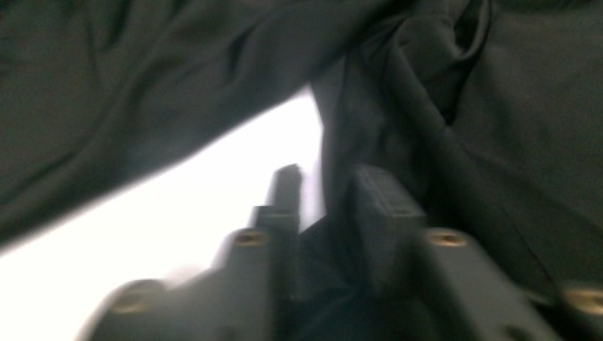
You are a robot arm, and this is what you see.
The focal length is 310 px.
**What's the camera's distance to the spot at pixel (347, 135)? [cm]**
12.8

**What's the camera's distance to the spot at pixel (241, 260)? [cm]**
6.3

**What's the camera's distance to the spot at pixel (347, 306)? [cm]**
9.1

**What's the camera's distance to the spot at pixel (165, 33)? [cm]**
15.2

**What's the camera's distance to the spot at pixel (286, 41)? [cm]**
14.8

**What's the camera's distance to the spot at pixel (208, 296)? [cm]**
5.5

